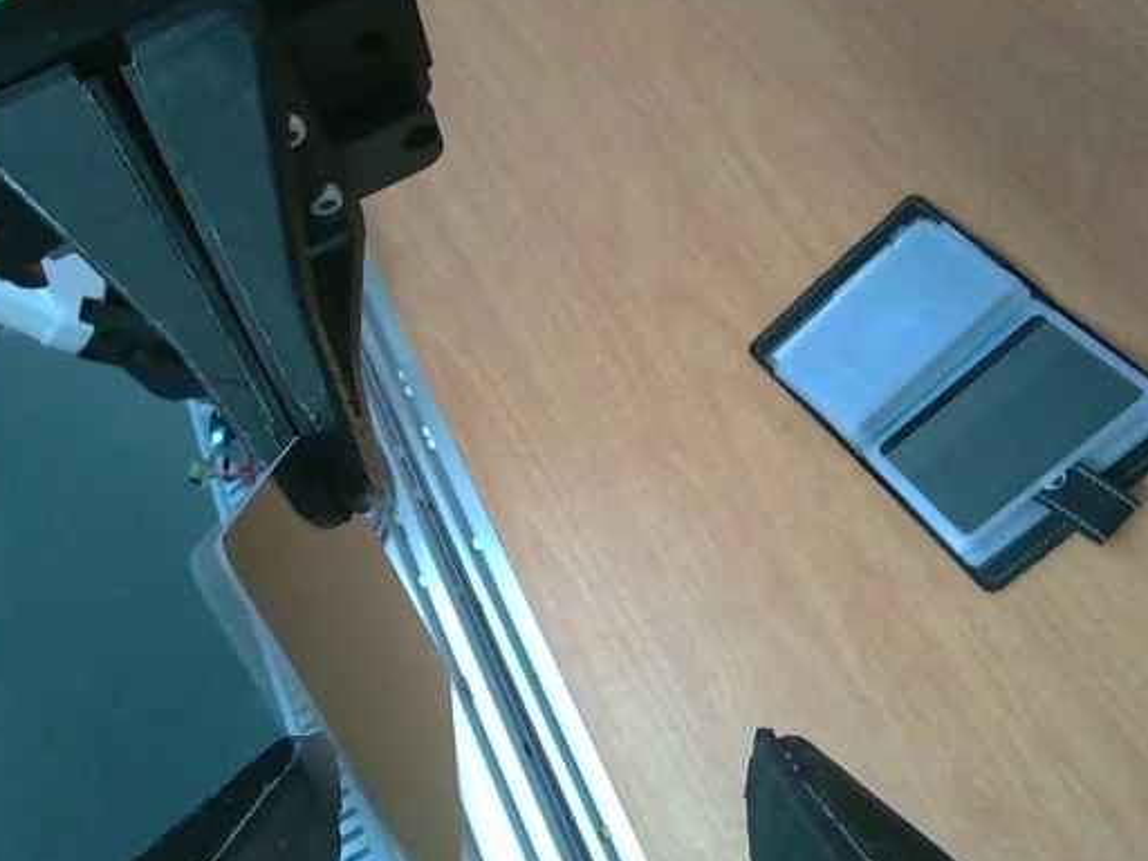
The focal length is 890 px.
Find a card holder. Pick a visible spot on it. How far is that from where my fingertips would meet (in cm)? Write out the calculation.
Where the fingertips would meet: pixel (542, 781), depth ≈ 9.5 cm
Card holder: pixel (974, 395), depth ≈ 36.6 cm
Ahead = object depth − fingertip depth = 36.6 − 9.5 = 27.1 cm
Right of the fingertips ≈ 18.2 cm
Down from the fingertips ≈ -6.4 cm
Straight-line distance = √(ahead² + right² + down²) = √(27.1² + 18.2² + (-6.4)²) = 33.3 cm
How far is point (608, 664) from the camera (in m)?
0.431
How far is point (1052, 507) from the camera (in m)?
0.341
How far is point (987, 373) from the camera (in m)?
0.366
